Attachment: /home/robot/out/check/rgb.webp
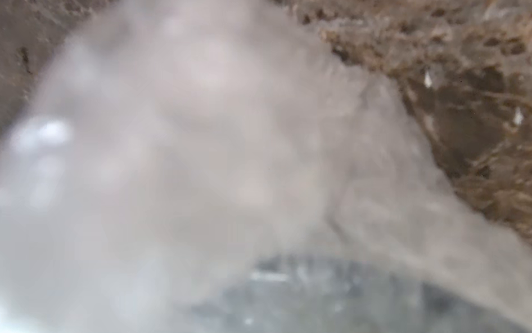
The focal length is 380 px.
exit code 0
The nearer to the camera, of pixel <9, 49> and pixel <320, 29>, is pixel <320, 29>.
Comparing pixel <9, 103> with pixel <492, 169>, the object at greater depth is pixel <9, 103>.
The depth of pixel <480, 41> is 8 cm.
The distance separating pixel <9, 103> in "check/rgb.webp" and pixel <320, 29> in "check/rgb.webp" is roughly 14 cm.
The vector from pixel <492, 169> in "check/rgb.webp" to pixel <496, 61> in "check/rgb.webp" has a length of 2 cm.
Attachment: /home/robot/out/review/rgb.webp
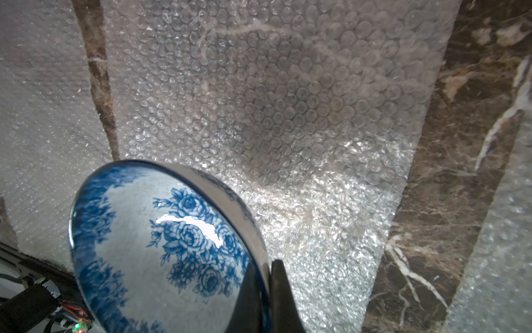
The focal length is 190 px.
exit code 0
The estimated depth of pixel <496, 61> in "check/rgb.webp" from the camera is 8 cm.
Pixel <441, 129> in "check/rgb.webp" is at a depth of 9 cm.
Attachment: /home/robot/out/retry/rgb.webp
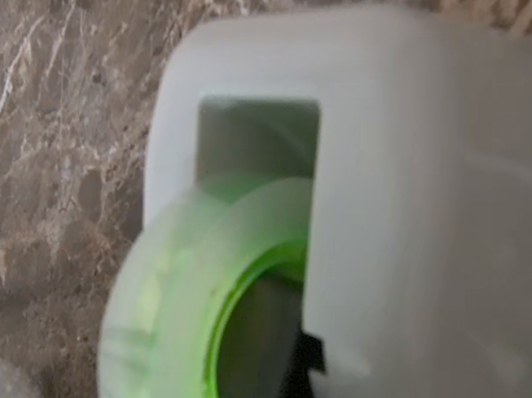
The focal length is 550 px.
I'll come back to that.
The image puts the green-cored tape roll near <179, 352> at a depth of 7 cm.
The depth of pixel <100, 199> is 19 cm.
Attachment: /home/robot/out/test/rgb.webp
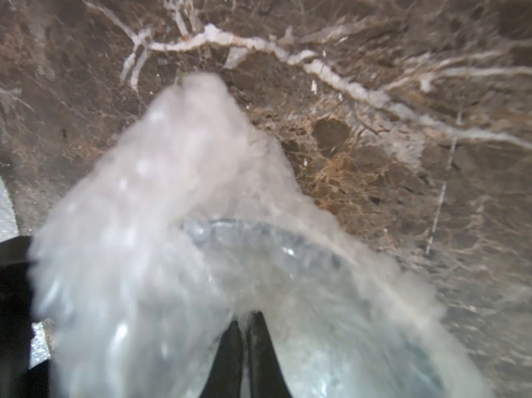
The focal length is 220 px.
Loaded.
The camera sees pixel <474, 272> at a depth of 11 cm.
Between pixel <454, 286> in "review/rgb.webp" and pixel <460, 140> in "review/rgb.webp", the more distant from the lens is pixel <454, 286> in "review/rgb.webp".
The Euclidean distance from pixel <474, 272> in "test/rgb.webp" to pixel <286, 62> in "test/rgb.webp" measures 12 cm.
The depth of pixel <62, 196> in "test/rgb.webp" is 17 cm.
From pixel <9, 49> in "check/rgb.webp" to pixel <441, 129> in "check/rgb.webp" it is 17 cm.
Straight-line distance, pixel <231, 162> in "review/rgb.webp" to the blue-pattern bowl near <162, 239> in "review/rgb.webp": 9 cm.
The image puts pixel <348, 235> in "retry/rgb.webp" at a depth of 7 cm.
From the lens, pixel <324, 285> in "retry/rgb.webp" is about 7 cm away.
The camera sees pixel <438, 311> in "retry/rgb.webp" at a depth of 6 cm.
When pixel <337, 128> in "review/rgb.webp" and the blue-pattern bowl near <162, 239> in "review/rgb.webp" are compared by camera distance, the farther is pixel <337, 128> in "review/rgb.webp".
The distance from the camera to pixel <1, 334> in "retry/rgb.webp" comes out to 25 cm.
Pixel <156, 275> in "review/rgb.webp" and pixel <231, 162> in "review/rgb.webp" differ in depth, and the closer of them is pixel <156, 275> in "review/rgb.webp".
